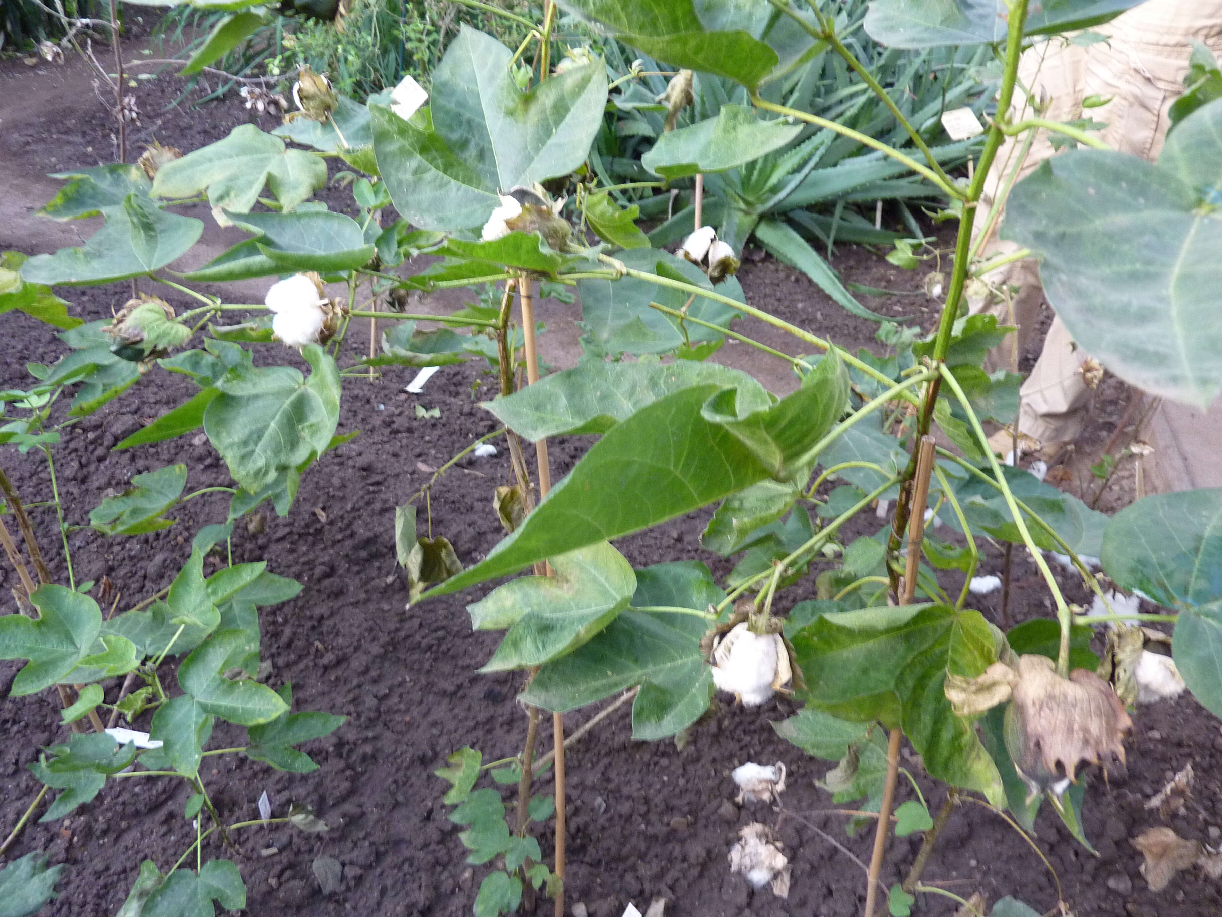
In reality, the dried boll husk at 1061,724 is 4.9 cm wide.
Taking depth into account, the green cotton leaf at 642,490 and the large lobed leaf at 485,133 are 24.6 cm apart.
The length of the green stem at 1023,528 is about 12.6 cm.
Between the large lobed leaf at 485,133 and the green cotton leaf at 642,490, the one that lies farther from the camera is the large lobed leaf.
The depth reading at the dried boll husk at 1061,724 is 37.4 cm.
